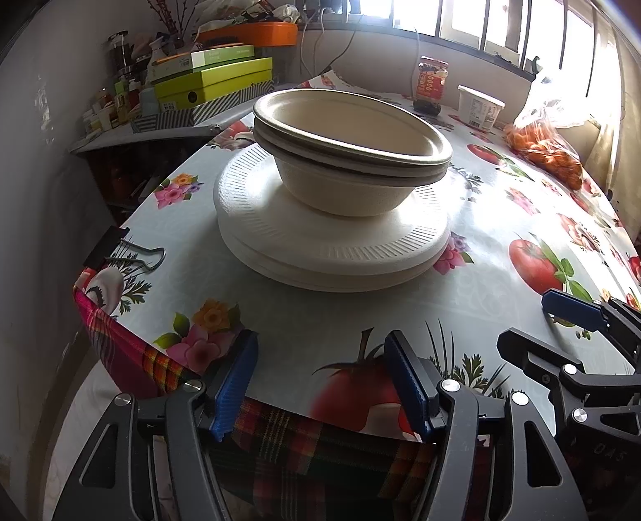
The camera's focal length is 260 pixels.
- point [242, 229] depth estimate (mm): 136
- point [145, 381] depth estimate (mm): 110
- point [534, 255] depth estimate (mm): 174
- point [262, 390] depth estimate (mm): 106
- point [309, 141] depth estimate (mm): 105
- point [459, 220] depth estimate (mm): 197
